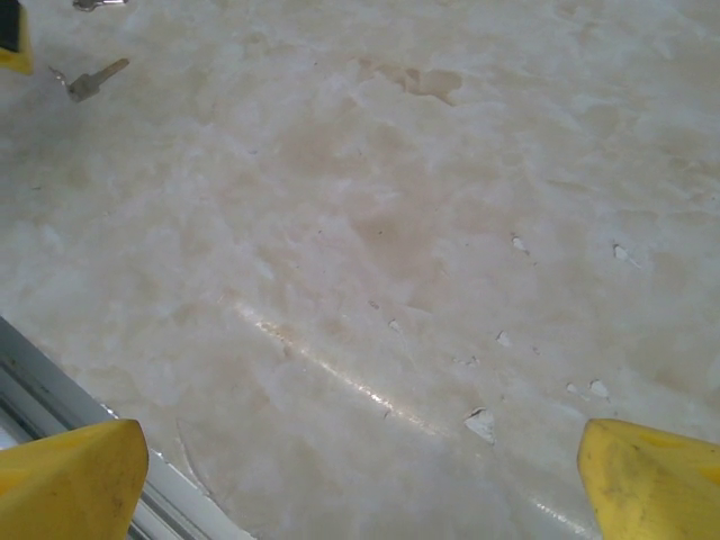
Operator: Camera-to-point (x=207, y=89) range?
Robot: Roughly 12.8 in.
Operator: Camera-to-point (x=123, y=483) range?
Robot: Roughly 3.4 in.
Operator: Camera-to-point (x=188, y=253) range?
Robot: Roughly 10.7 in.
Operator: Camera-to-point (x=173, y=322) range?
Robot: Roughly 10.0 in.
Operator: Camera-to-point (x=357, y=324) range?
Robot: Roughly 9.3 in.
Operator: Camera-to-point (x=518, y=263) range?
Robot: Roughly 9.3 in.
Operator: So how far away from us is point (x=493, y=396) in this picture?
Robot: Looks like 8.3 in.
